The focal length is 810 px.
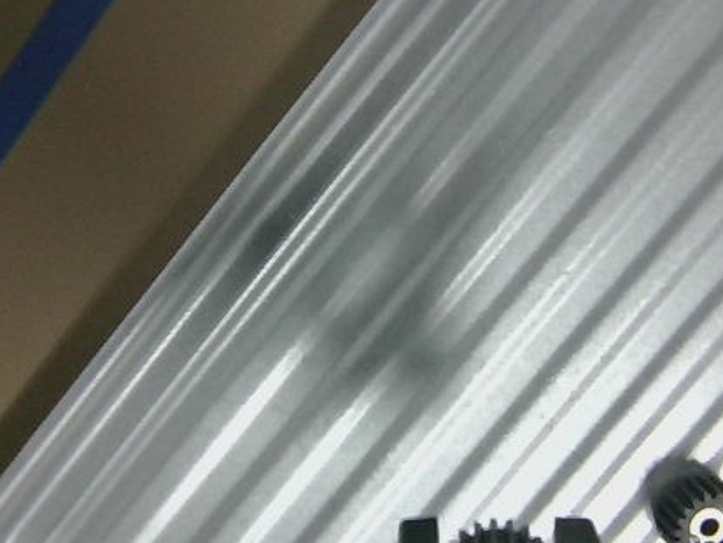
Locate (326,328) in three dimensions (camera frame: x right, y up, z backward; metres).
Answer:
(-0.010, -0.016, -0.226)

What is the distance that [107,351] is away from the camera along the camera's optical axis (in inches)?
8.84

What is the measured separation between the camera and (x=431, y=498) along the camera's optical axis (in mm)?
235

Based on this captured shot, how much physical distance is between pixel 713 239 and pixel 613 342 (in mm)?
41

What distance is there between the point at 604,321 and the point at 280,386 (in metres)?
0.093

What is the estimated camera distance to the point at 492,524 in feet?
0.493

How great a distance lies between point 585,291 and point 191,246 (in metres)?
0.109

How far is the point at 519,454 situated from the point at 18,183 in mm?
156

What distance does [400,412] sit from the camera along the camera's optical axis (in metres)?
0.230

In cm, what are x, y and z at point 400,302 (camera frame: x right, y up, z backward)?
(1.1, -0.9, -22.5)

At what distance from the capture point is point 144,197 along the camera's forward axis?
223 millimetres

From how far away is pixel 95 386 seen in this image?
225 millimetres

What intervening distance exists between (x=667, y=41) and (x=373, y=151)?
87 millimetres

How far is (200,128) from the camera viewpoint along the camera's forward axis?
22.1 centimetres

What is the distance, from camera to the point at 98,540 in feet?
0.764

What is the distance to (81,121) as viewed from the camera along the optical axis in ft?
0.722

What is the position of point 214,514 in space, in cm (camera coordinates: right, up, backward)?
(-4.1, -6.9, -23.4)

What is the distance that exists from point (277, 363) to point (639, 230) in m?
0.108
